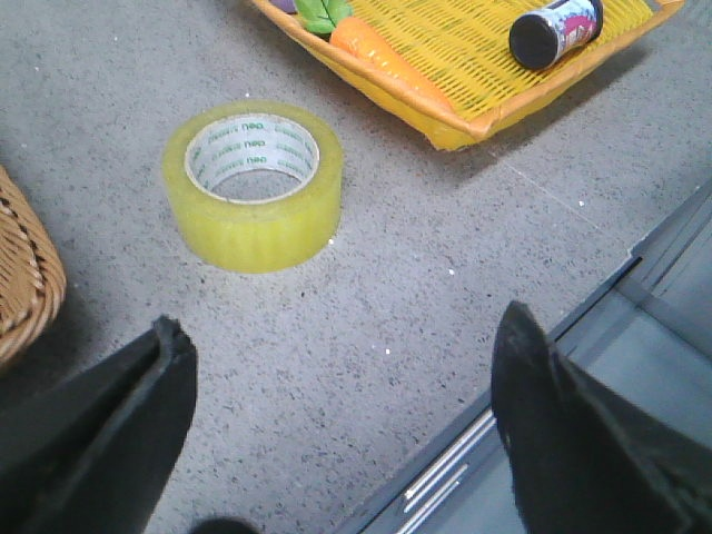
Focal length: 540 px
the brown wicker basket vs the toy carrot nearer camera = The brown wicker basket.
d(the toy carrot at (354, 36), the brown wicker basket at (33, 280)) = 12 inches.
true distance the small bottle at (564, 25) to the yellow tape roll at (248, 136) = 11 inches.
